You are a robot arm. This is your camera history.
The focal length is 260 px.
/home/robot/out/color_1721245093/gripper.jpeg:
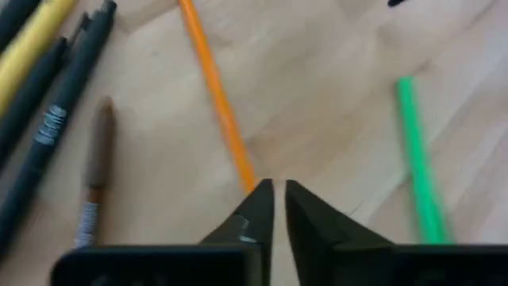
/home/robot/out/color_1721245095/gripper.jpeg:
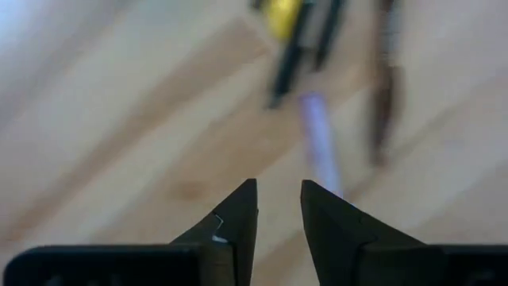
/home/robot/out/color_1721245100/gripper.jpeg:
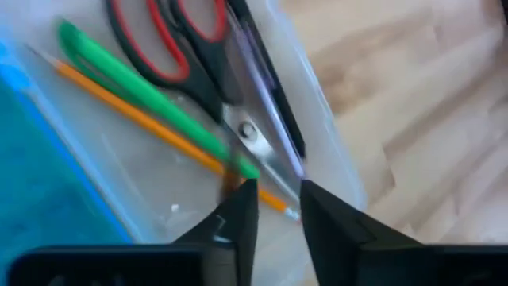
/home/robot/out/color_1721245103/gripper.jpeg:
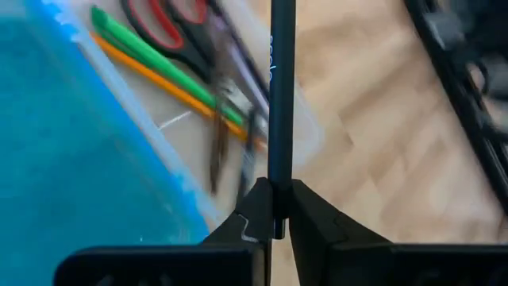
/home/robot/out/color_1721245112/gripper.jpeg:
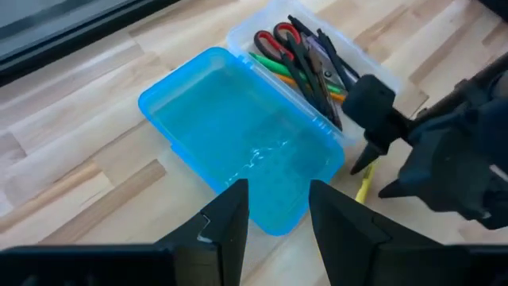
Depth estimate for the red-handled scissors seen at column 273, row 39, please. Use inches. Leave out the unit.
15.4
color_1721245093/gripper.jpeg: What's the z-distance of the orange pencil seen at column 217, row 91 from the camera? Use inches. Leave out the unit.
6.1
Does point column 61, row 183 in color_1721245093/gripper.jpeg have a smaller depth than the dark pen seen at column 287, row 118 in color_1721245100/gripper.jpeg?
Yep.
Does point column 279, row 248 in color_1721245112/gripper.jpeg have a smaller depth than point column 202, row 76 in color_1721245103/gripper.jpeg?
Nope.
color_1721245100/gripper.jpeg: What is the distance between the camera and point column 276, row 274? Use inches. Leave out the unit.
8.5
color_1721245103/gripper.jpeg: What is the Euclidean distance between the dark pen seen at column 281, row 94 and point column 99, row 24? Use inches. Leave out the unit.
7.6
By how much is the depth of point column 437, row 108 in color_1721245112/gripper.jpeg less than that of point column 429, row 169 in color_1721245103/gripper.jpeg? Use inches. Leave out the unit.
5.9
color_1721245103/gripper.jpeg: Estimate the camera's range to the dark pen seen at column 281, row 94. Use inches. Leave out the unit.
3.7
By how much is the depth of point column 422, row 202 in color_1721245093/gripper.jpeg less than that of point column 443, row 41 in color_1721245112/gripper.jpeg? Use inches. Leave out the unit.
11.8
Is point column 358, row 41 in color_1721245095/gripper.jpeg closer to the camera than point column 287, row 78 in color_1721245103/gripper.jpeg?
Nope.
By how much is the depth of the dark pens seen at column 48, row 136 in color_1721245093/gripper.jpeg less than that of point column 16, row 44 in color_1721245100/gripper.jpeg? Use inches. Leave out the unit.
0.8
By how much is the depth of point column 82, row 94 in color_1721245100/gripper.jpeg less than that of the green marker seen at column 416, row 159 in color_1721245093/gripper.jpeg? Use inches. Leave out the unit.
1.0
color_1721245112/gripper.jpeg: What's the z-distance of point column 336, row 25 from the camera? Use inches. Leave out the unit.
17.8
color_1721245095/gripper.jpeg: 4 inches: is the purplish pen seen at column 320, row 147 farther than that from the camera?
Yep.
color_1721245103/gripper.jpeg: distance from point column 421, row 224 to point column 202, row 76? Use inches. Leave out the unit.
13.6
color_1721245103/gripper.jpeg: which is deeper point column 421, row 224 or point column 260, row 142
point column 421, row 224
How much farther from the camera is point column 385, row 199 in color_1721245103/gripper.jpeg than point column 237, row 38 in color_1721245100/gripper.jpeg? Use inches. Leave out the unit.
5.1
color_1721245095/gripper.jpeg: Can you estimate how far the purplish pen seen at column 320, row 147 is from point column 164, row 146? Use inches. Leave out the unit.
4.3
